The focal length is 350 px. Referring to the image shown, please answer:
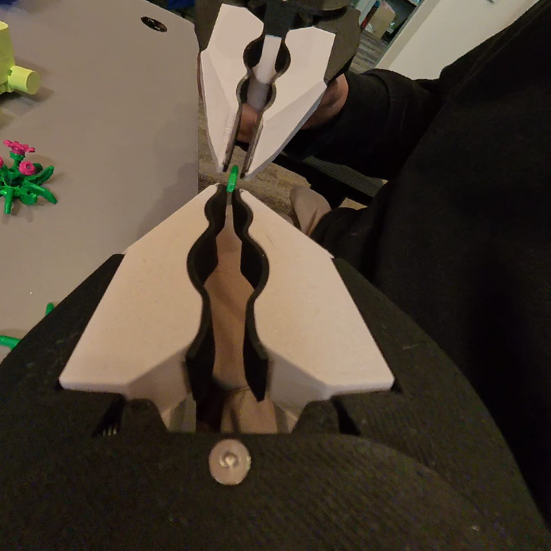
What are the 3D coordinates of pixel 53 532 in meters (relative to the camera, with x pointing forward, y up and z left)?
(0.046, -0.032, 0.028)

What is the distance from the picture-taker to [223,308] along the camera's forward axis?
261 millimetres

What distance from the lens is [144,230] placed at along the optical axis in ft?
0.695

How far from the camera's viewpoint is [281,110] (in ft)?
0.478

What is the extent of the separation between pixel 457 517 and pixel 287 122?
0.139m

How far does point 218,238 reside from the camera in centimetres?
28.1

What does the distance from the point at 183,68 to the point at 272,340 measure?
398 mm

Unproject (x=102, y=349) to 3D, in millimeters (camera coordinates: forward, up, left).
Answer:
(70, -15, 35)

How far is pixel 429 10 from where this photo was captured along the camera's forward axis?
245.5 cm

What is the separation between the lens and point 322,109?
0.824ft

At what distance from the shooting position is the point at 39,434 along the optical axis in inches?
2.25

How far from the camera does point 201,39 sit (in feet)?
0.496

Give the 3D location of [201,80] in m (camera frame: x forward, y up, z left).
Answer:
(0.153, 0.095, 0.036)

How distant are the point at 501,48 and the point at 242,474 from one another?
318 millimetres

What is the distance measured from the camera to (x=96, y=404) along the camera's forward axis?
62 millimetres
